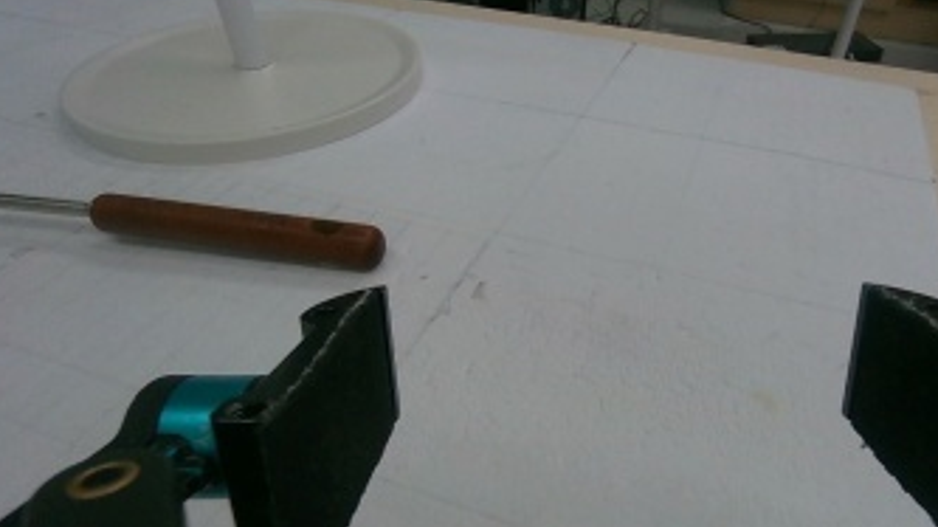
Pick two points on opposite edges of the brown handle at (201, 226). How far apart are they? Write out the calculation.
Real size ≈ 13.0 cm
Edges: (90, 213), (383, 249)
Size in pixels = √((383 - 90)² + (249 - 213)²) = 295 px
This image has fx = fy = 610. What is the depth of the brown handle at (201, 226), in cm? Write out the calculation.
Distance from the camera = focal length · real size / size in pixels = 610 · 13.0 / 295 = 26.9 cm
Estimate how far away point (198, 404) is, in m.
0.075
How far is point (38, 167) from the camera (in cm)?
31.1
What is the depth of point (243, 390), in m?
0.076
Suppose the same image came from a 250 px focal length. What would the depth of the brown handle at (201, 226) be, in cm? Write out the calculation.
Distance from the camera = focal length · real size / size in pixels = 250 · 13.0 / 295 = 11.0 cm
